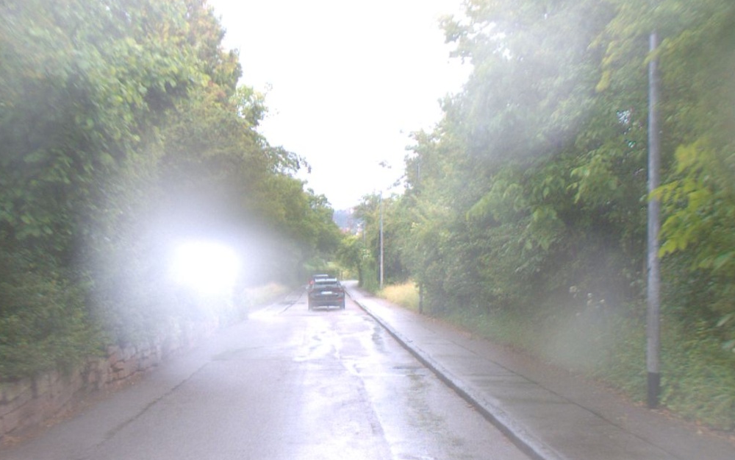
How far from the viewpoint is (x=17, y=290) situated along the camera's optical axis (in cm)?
1152

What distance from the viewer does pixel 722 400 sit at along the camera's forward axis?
1078cm

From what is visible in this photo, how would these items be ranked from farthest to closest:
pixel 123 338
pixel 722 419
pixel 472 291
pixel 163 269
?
pixel 472 291 > pixel 163 269 > pixel 123 338 > pixel 722 419

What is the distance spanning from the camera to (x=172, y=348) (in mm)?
21704

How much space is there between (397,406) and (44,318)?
4774 millimetres

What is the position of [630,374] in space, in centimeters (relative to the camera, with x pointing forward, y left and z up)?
(1396, -310, -163)

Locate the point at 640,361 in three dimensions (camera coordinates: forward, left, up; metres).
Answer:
(13.53, -3.12, -1.43)

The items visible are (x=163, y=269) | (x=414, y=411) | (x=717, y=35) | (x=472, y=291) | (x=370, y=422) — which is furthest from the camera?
(x=472, y=291)

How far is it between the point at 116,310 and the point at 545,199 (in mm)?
6257

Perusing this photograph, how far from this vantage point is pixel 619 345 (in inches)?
593

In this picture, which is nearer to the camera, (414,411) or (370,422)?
(370,422)

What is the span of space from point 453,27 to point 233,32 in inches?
550

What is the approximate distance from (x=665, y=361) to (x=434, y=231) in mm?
21943

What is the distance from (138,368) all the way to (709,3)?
1125 centimetres

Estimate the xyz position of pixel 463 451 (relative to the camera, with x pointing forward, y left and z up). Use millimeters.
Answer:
(11166, -907, -1998)

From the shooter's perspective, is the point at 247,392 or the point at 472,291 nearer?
the point at 247,392

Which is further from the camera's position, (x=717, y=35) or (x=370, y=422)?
(x=370, y=422)

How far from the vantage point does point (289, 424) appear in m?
13.1

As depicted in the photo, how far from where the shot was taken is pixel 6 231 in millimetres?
12441

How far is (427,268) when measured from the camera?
123 ft

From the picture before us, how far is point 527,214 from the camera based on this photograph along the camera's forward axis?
19.4 metres

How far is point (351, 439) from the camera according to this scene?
1184 cm

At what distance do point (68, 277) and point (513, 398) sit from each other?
17.8 ft
